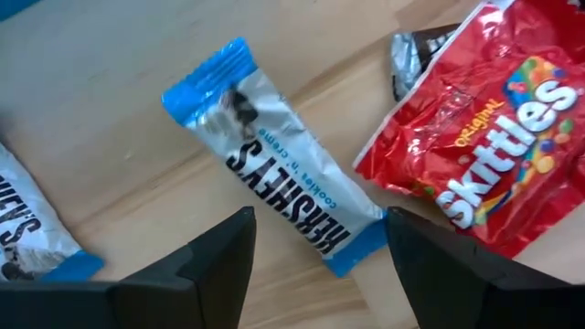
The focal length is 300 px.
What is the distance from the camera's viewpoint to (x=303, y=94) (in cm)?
12.2

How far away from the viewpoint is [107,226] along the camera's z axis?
13.0cm

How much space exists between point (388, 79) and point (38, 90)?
0.508 ft

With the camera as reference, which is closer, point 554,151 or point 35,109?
point 554,151

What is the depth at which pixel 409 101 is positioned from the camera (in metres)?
0.104

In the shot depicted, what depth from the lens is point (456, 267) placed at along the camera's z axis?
66mm

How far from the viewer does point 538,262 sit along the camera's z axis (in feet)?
0.369

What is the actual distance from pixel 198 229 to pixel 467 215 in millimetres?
104

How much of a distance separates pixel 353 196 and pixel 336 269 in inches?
1.22

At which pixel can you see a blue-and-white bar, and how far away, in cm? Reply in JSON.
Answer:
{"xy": [278, 197], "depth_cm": 10.1}

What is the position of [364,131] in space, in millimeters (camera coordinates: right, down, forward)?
(28, -14, 119)

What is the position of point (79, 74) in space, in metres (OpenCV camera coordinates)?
(-0.097, -0.042, 0.132)

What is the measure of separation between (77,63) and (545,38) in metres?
0.183

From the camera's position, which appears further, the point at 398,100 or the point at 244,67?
the point at 398,100

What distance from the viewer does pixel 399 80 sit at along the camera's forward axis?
4.45 inches

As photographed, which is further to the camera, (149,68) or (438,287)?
(149,68)

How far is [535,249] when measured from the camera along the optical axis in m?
0.112

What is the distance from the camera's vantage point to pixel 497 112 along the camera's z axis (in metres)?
0.097
